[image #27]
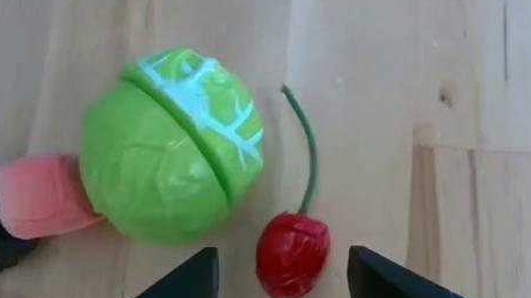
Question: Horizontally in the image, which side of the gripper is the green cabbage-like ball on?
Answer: left

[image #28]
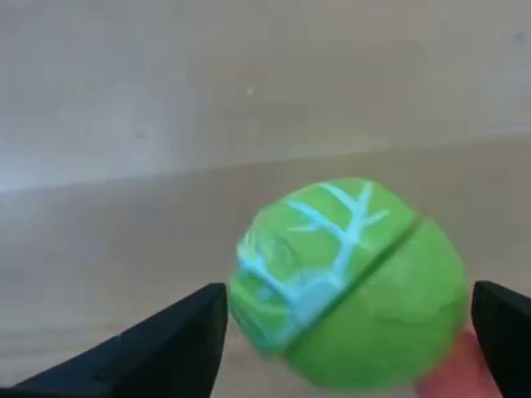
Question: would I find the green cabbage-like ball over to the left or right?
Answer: right

